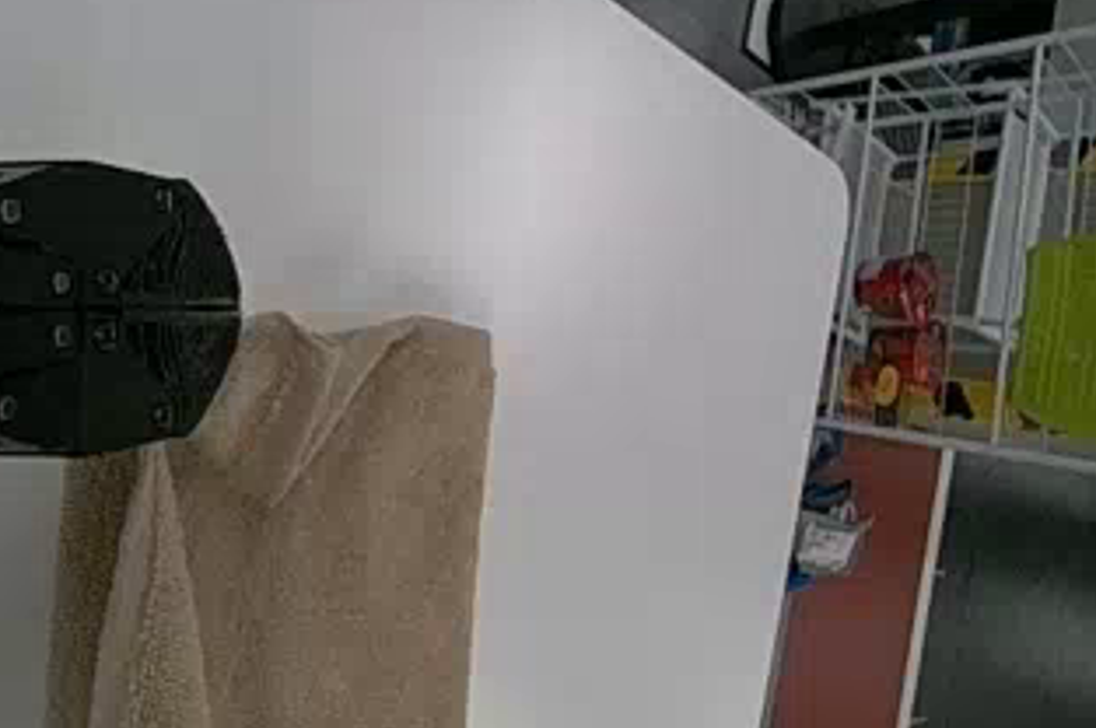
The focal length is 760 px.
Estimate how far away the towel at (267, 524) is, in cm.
31.7
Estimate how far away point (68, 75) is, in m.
0.255
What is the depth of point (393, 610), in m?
0.336
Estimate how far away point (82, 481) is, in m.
0.250
